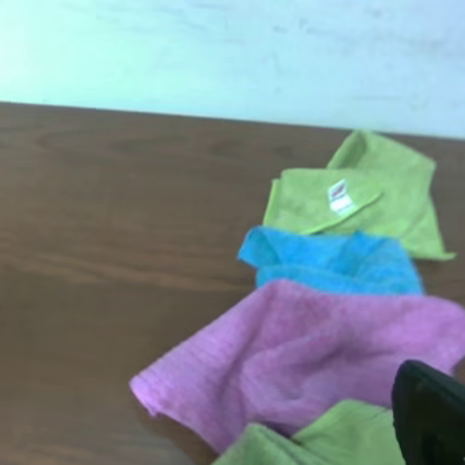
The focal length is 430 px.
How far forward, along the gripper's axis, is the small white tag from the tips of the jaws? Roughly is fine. 36 cm.
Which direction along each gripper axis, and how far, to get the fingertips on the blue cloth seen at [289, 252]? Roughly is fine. Measured from the fingertips in the gripper's frame, the blue cloth seen at [289, 252] lies 11 cm to the right, 11 cm down and 30 cm forward.
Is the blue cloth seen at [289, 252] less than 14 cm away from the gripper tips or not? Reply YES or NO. NO.
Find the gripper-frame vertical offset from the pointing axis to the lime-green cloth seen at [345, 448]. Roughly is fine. The lime-green cloth seen at [345, 448] is 15 cm down.
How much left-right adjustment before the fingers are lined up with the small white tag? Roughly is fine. Looks like 17 cm to the right.
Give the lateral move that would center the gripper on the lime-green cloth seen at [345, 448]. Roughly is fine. Estimate: 10 cm to the right.
